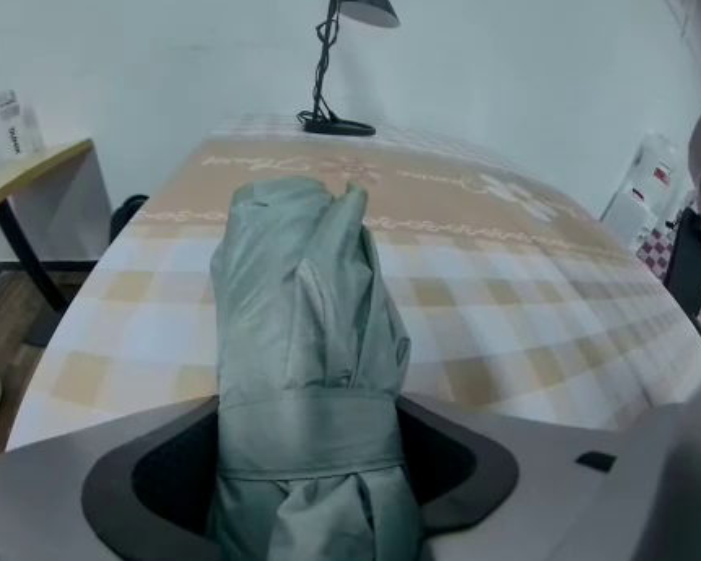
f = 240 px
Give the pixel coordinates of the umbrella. <308, 345>
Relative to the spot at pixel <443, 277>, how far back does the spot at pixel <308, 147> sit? Looks like 206 mm.
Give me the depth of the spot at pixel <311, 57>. About 597 mm.
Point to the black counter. I don't see the black counter anywhere in the frame.
